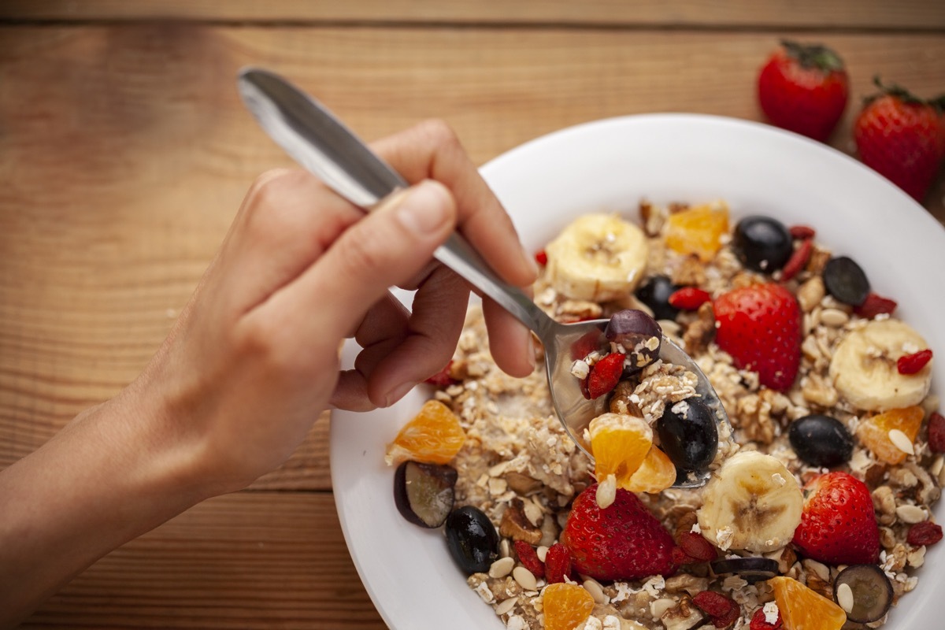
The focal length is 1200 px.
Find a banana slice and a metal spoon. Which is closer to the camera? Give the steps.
Banana slice: pixel (750, 505), depth ≈ 37.1 cm
Metal spoon: pixel (457, 253), depth ≈ 33.6 cm
Comparison: 33.6 < 37.1
Answer: metal spoon
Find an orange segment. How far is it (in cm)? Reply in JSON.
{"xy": [428, 436], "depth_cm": 39.1}
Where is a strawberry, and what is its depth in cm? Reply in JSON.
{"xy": [617, 539], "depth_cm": 37.3}
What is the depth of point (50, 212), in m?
0.482
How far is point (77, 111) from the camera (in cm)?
49.5
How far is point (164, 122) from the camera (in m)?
0.494
